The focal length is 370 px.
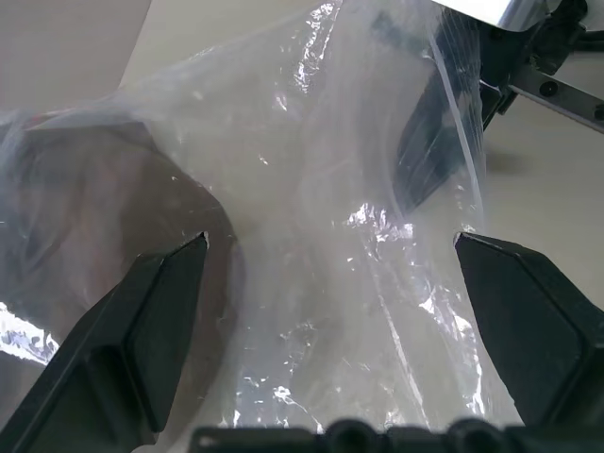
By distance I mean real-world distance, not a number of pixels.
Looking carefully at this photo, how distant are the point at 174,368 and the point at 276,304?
0.366ft

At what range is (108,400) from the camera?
60 millimetres

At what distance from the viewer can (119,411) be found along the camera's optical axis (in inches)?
2.46

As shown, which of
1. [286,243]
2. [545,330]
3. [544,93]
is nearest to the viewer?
[545,330]

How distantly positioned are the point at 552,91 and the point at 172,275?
14.7 centimetres

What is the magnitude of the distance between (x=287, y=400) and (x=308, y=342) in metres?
0.027

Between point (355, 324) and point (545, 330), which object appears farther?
point (355, 324)

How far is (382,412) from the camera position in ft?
0.529

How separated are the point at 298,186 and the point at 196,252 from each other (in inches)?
4.54

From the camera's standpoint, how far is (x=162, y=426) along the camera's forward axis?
0.071m

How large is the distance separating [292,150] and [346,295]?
8.8cm

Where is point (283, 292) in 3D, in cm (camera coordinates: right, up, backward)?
(-0.9, -3.2, -18.8)

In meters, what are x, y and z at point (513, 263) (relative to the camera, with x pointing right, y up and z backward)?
(0.045, -0.008, -0.078)

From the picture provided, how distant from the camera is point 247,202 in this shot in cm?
20.9

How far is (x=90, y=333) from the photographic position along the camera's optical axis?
0.203 ft

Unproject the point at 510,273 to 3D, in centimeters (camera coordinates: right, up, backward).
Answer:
(4.5, -1.0, -7.9)

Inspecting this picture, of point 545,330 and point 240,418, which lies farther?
point 240,418

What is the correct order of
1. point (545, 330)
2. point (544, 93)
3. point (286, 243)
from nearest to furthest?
point (545, 330), point (544, 93), point (286, 243)

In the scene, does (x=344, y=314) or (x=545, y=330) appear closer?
(x=545, y=330)

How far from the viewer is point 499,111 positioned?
0.150m

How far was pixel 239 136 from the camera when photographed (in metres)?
0.220

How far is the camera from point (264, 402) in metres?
0.169

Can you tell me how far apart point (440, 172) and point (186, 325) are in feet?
0.493
